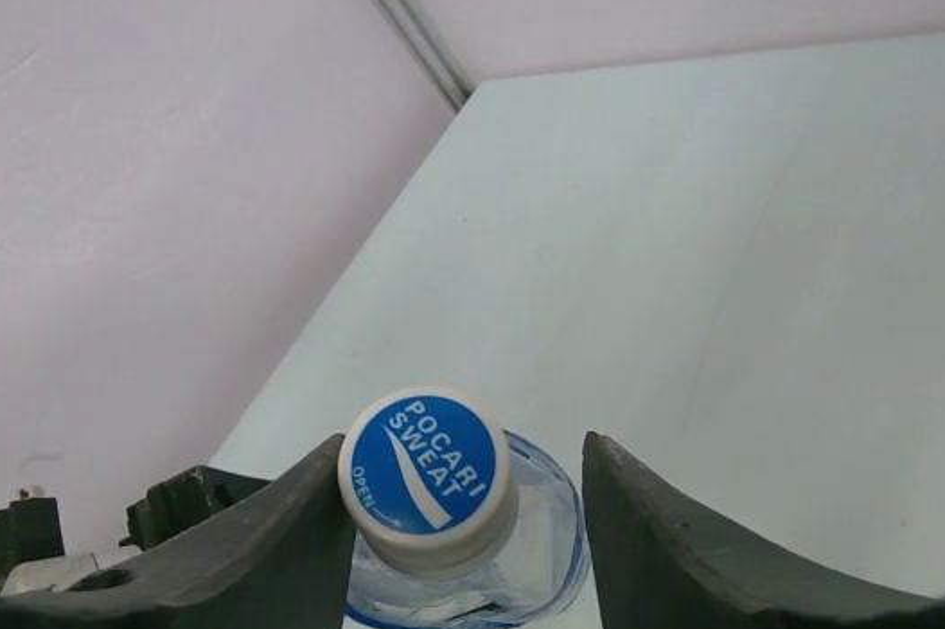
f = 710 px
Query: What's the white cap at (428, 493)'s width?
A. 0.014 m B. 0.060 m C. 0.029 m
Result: C
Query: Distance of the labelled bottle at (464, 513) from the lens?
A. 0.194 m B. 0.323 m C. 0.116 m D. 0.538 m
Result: C
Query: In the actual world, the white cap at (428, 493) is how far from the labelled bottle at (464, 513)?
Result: 0.007 m
